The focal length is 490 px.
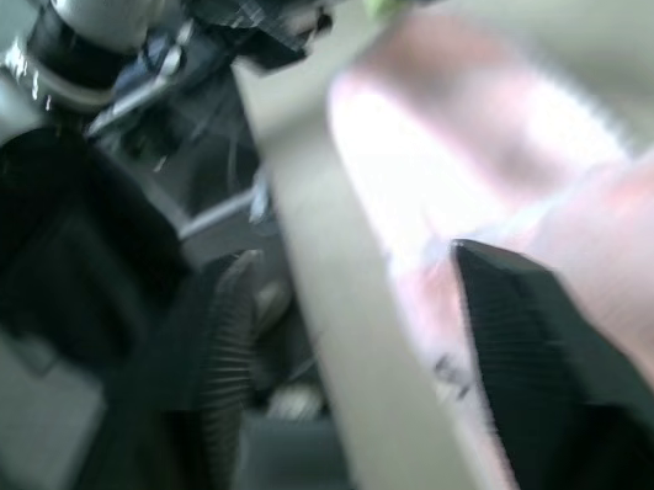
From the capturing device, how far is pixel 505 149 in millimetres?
236

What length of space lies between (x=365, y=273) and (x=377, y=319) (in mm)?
29

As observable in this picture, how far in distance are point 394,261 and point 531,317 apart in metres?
0.165

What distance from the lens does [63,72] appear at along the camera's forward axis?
31.8cm

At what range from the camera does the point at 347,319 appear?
231 mm

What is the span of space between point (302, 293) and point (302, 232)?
1.76 inches

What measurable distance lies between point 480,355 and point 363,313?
0.139 m

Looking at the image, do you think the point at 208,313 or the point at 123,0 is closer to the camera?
the point at 208,313

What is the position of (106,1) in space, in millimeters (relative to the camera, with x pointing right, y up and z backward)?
(-136, 151, -290)

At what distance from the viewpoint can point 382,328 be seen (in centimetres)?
21.7

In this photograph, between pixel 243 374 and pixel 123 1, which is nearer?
pixel 243 374

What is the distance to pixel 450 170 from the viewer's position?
0.821 feet

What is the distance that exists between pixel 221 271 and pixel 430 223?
0.548 ft

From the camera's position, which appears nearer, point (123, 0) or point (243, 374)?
point (243, 374)

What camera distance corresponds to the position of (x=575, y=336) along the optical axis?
0.223ft

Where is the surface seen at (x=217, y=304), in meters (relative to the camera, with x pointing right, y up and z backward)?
(-0.017, -0.009, -0.076)

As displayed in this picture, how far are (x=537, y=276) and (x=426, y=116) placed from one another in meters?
0.220

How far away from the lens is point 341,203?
285 mm

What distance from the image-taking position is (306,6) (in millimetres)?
254

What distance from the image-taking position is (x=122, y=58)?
325mm

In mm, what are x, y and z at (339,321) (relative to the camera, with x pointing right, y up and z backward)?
(6, -36, -232)
